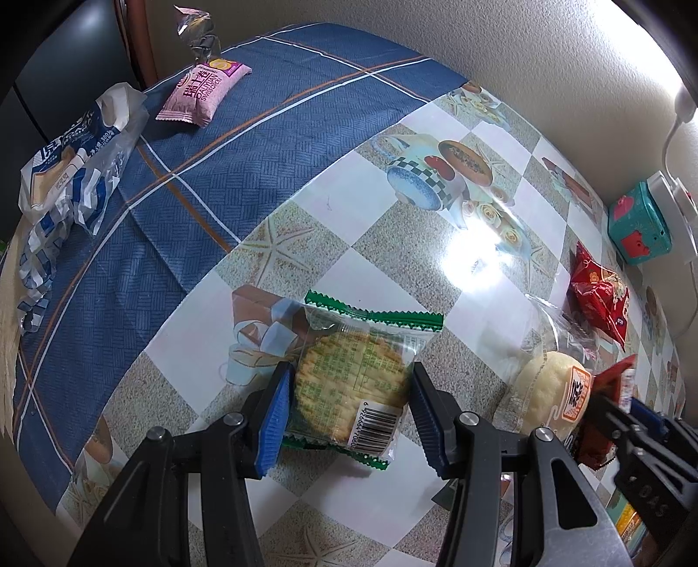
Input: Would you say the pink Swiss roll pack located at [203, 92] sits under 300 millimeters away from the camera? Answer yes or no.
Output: Yes
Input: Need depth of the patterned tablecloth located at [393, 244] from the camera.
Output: About 151 millimeters from the camera.
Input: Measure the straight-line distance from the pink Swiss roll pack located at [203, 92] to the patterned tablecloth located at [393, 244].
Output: The distance is about 190 millimeters.
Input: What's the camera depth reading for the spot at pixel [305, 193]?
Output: The spot at pixel [305, 193] sits about 153 millimeters away.
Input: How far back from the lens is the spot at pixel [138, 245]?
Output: About 128 millimeters.
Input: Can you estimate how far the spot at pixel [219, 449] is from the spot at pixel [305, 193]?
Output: Approximately 141 millimeters.
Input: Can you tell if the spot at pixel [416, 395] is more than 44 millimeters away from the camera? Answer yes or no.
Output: Yes
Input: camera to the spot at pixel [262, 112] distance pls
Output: It's 172 millimeters away.
